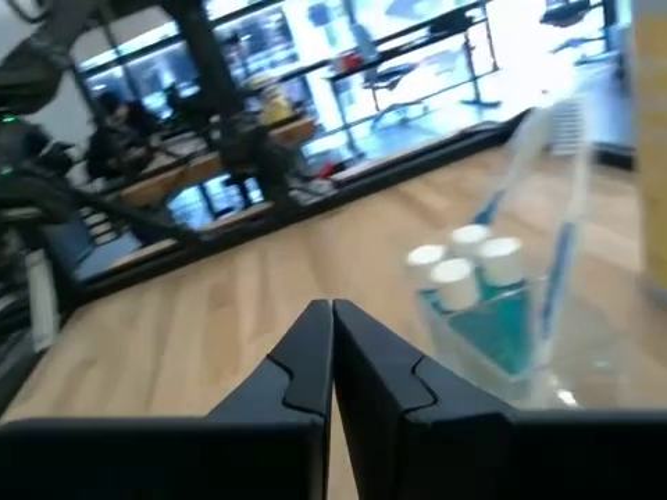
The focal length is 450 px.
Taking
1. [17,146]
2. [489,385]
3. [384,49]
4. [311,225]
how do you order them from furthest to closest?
[384,49]
[311,225]
[17,146]
[489,385]

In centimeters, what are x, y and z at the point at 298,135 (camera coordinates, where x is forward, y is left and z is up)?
(164.3, 13.2, 41.8)

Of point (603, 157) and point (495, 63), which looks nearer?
point (603, 157)

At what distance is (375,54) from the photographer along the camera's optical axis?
419.6cm

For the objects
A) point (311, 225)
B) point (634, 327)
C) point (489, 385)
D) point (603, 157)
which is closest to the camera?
point (489, 385)

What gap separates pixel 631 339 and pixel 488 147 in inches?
18.22

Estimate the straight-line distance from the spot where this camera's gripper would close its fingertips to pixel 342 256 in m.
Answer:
0.434

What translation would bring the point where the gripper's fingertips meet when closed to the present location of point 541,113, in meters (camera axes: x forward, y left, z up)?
(0.140, -0.109, 0.090)

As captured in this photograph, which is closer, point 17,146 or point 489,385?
point 489,385

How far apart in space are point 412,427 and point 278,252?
562 millimetres

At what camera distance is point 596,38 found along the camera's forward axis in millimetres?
3931

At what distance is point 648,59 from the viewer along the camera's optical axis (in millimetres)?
253

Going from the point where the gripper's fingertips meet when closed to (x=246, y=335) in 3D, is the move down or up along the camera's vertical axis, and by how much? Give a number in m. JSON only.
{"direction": "down", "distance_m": 0.068}

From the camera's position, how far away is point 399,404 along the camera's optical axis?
0.063 metres

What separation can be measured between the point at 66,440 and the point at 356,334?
5.9 centimetres

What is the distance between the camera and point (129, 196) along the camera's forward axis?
1584 mm

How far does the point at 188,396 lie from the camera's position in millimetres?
390

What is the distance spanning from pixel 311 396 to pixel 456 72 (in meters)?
4.686

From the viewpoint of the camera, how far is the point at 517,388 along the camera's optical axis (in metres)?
0.253

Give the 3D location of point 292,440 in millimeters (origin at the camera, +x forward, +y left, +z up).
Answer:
(34, 3, -14)

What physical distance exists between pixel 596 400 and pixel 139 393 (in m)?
0.368

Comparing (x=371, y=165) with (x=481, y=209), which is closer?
(x=481, y=209)

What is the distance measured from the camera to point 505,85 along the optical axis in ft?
14.155

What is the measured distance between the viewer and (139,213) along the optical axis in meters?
0.657

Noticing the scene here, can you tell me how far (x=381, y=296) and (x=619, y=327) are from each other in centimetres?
19.0

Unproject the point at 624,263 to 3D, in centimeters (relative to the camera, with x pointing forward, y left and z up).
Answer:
(37.4, -22.7, -1.0)

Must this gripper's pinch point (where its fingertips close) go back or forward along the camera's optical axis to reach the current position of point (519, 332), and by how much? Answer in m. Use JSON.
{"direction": "forward", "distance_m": 0.147}
